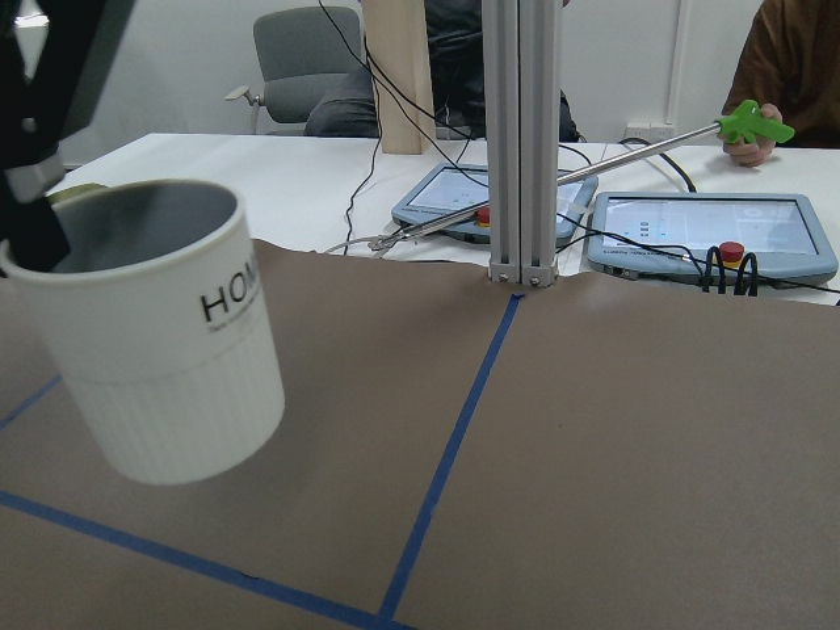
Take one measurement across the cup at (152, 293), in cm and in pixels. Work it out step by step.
Actual size ≈ 13.6 cm
Edges: (97, 192), (243, 459)
Size in pixels = √((243 - 97)² + (459 - 192)²) = 304 px
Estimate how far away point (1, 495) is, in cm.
46.5
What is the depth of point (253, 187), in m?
1.24
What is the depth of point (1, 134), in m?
0.20
